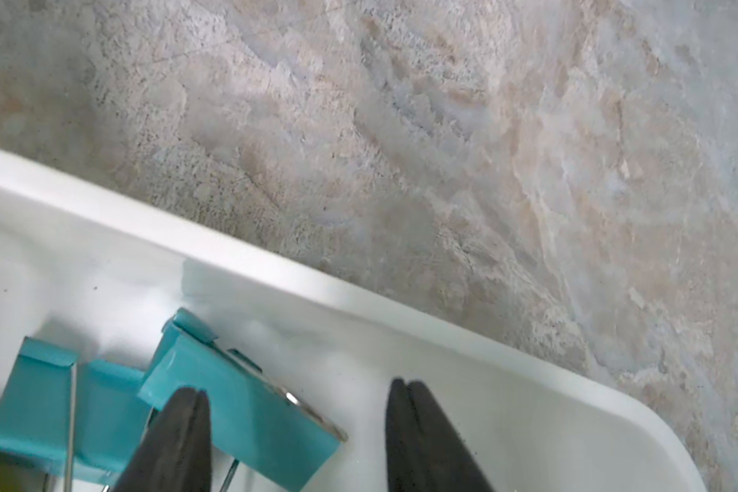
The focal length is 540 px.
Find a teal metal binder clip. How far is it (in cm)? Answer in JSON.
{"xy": [270, 430], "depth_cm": 13.8}
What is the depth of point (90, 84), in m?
0.160
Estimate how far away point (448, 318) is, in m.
0.189
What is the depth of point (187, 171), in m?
0.166
